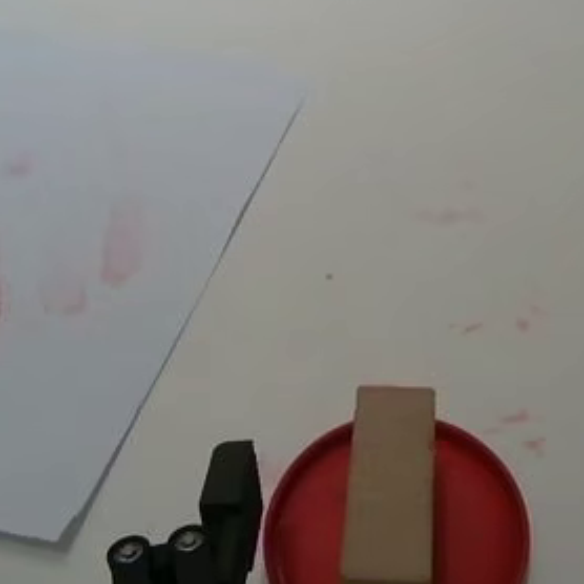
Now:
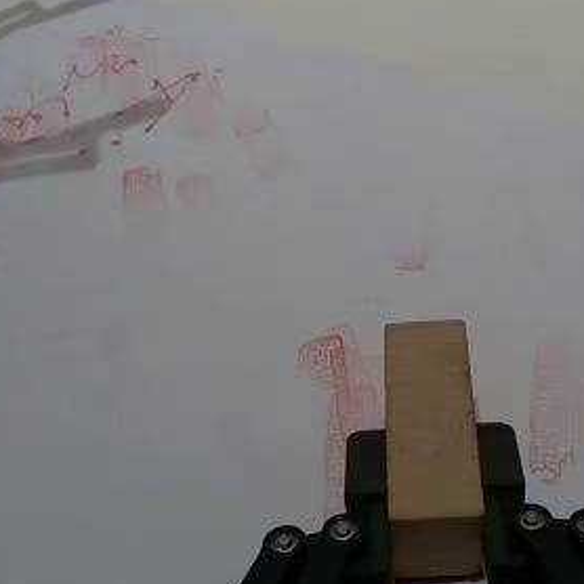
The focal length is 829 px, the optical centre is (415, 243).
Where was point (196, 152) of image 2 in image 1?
out of view
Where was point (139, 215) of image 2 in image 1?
out of view
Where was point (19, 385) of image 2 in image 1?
out of view
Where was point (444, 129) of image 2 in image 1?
[39, 74]
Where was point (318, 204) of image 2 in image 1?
out of view
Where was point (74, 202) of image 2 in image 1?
out of view
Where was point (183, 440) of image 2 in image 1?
out of view
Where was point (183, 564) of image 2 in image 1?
out of view
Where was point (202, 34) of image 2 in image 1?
out of view
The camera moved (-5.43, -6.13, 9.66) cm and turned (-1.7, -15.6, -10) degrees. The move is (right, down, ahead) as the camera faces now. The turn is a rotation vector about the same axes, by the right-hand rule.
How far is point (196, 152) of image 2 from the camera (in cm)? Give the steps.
Match in image 1: out of view, so can't triangulate
Depth by eye ≈ 27.2 cm
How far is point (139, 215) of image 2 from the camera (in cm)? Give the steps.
Match in image 1: out of view, so can't triangulate
Depth by eye ≈ 25.5 cm
